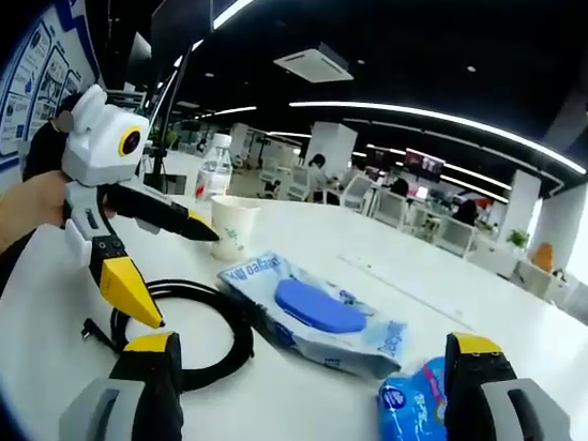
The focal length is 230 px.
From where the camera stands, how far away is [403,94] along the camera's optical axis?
3120 mm

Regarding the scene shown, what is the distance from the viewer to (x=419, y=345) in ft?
0.69

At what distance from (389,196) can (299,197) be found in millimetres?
1497

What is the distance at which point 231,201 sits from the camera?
0.35 metres

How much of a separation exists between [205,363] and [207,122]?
5999mm

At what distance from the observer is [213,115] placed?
505.7 cm

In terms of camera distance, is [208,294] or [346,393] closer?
[346,393]

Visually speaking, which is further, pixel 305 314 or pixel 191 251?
pixel 191 251

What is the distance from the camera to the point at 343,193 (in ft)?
9.55

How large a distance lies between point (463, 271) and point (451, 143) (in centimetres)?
484.7

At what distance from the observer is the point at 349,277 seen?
14.09 inches

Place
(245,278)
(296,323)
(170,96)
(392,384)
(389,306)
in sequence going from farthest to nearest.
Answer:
1. (170,96)
2. (389,306)
3. (245,278)
4. (296,323)
5. (392,384)

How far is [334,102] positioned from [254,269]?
469.6cm

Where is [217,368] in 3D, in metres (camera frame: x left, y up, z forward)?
(0.055, -0.101, 0.126)

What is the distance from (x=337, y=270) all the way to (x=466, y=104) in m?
3.77

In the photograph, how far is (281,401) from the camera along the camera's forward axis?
12.4 centimetres

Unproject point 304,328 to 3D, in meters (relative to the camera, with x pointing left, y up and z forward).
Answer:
(-0.009, -0.097, 0.189)

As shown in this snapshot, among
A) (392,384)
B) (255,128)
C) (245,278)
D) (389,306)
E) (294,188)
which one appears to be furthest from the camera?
(255,128)

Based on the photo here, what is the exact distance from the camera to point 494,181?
3.44m

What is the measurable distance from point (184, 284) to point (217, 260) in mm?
97

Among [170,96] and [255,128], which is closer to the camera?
[170,96]

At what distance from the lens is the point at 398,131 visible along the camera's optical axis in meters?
4.56

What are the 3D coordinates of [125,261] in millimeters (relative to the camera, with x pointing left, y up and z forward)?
(104, -23, 110)
